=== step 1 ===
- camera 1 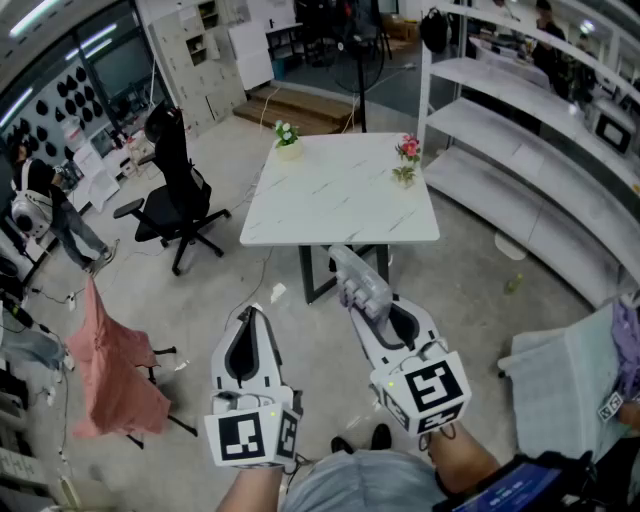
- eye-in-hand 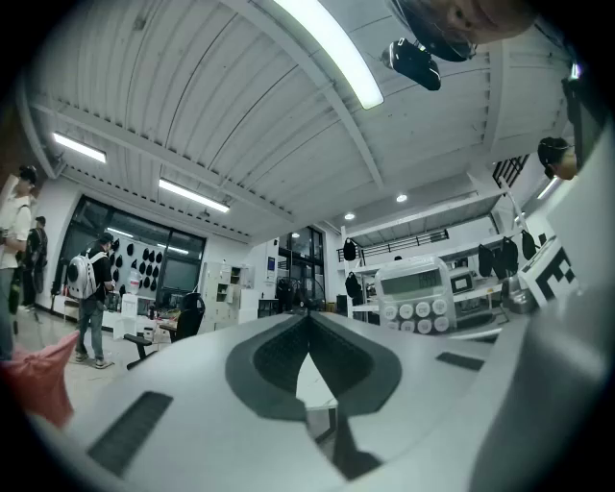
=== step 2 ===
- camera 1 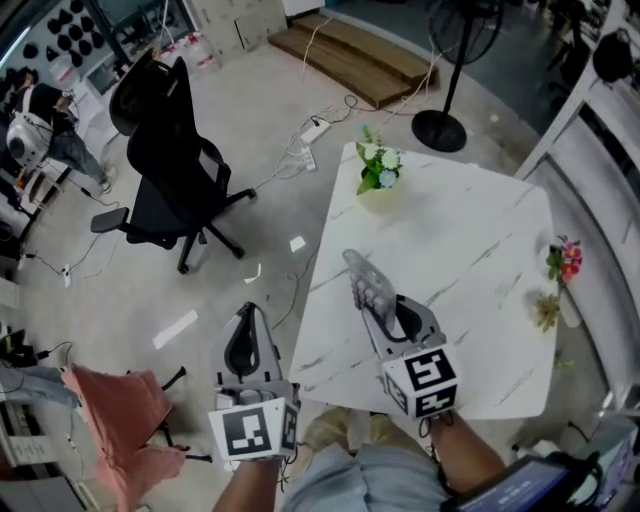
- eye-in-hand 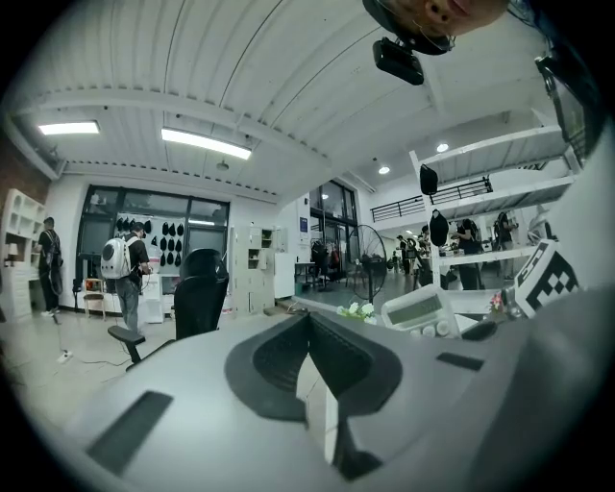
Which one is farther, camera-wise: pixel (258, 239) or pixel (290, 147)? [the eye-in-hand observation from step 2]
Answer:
Pixel (258, 239).
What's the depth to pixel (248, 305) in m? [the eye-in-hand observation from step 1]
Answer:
I'd estimate 3.30 m.
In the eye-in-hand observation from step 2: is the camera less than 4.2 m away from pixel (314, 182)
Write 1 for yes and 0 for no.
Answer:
1
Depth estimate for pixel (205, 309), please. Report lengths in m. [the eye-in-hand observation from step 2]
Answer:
Pixel (205, 309) sits about 0.63 m away.
